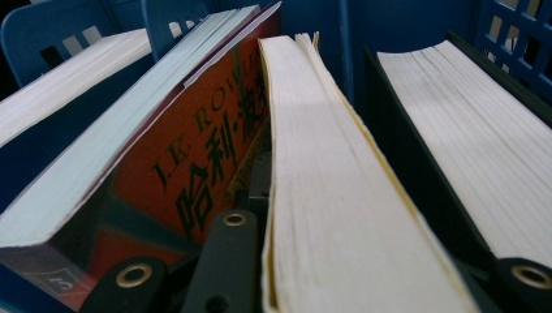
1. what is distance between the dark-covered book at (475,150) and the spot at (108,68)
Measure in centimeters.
15.4 centimeters
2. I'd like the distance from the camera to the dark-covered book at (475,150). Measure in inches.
3.5 inches
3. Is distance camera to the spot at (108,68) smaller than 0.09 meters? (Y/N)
N
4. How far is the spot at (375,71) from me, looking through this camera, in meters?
0.145 meters
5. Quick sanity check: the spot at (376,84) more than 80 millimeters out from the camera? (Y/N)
Y
